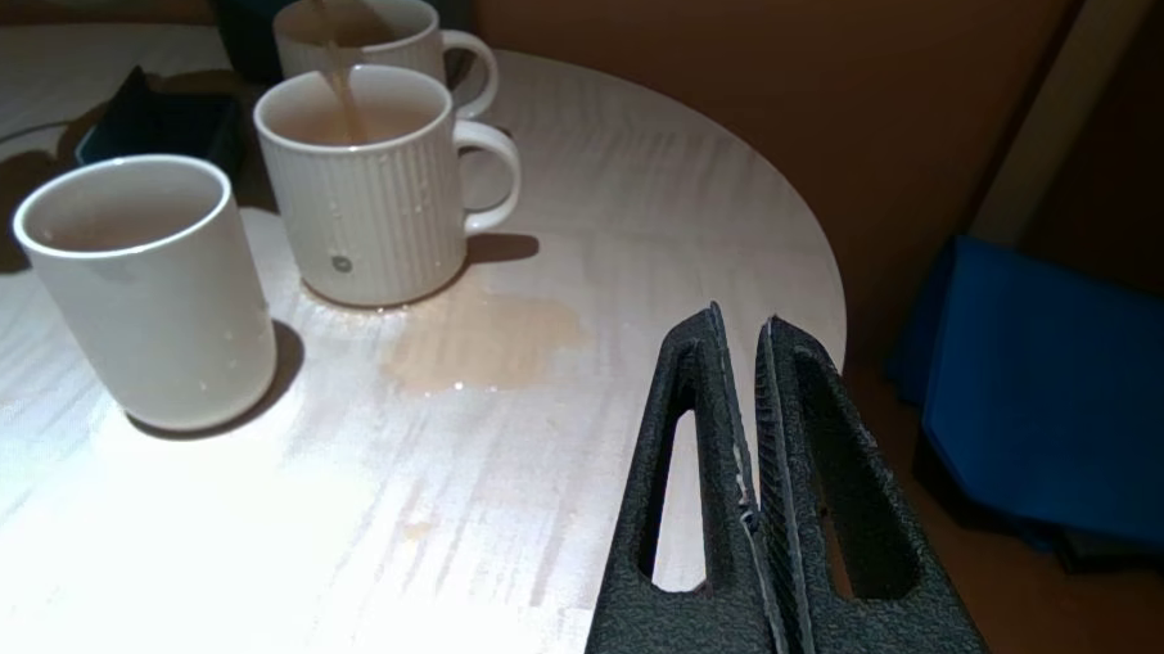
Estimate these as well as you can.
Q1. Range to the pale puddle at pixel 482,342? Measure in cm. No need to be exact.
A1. 42 cm.

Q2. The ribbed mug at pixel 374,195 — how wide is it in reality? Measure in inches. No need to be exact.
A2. 5 in.

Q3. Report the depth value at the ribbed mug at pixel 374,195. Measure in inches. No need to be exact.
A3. 15 in.

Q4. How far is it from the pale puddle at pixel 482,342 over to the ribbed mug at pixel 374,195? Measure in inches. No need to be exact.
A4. 3 in.

